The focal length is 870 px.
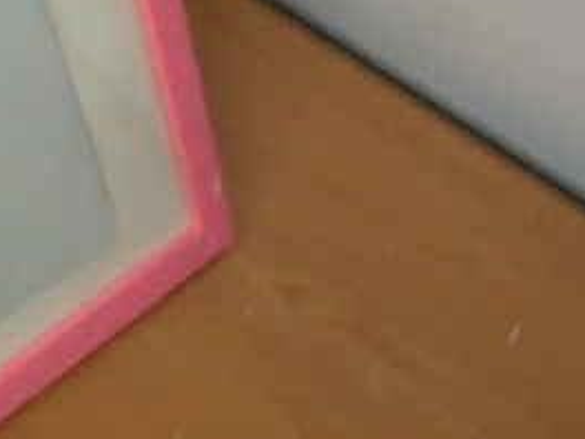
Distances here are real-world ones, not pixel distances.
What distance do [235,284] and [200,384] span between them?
0.07m

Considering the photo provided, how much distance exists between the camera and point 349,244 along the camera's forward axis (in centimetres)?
53.4

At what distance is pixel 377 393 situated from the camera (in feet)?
1.61

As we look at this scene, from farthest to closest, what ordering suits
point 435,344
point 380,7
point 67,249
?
1. point 380,7
2. point 435,344
3. point 67,249

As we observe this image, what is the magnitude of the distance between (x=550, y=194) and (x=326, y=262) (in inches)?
7.62

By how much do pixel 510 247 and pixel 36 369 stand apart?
12.62 inches

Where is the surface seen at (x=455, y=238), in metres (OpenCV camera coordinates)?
(0.104, 0.012, 0.568)

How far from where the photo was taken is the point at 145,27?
406 millimetres

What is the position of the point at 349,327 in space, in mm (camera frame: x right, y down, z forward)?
(32, 62, 505)

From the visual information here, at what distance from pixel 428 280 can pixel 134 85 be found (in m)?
0.23

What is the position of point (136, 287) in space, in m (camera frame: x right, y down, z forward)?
(-0.082, 0.035, 0.449)

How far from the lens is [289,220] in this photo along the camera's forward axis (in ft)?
1.73

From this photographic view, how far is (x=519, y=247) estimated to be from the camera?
1.918 ft

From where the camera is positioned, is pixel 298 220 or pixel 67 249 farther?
pixel 298 220

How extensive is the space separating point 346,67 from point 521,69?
0.12 m

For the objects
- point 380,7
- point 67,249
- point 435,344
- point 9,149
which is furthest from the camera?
point 380,7

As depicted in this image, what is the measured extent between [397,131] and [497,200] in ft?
0.27

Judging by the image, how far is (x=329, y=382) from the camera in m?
0.48

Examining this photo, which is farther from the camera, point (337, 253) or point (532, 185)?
point (532, 185)

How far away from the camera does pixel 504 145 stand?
0.65 meters

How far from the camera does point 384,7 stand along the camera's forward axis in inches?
24.20

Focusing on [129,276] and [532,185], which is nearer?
[129,276]

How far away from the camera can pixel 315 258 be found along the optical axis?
520 mm
